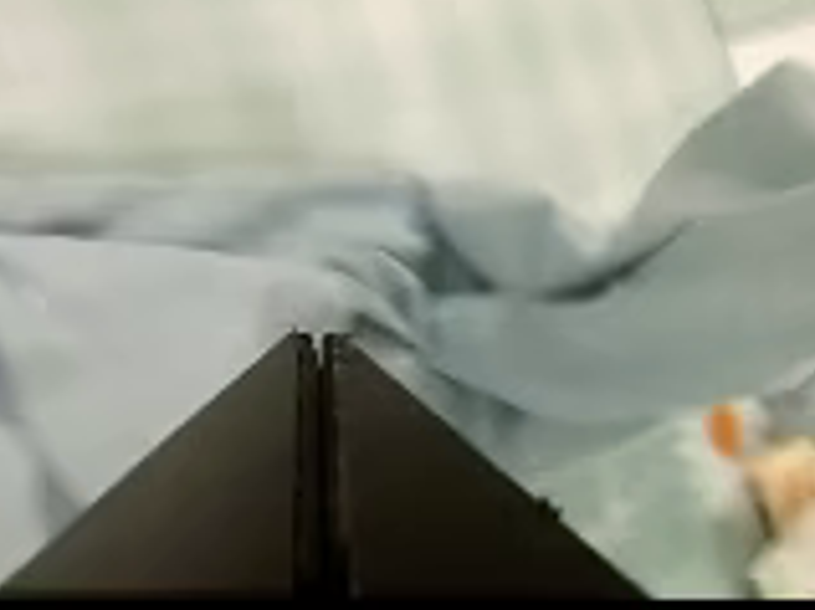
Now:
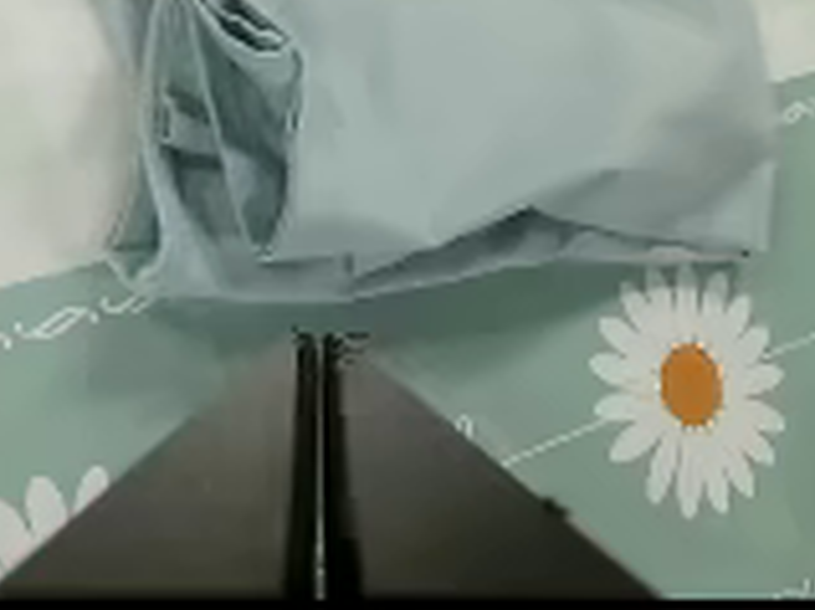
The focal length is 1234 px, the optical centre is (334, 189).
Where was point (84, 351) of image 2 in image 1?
out of view
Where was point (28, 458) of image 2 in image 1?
out of view
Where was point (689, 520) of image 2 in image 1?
out of view
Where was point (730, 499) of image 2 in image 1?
out of view
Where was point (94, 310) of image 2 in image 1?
out of view
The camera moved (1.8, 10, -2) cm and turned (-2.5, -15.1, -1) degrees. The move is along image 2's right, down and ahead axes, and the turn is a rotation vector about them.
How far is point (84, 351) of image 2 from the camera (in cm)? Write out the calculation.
Match in image 1: out of view, so can't triangulate
Depth: about 46.9 cm
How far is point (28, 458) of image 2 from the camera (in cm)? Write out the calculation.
Match in image 1: out of view, so can't triangulate
Depth: about 45.1 cm
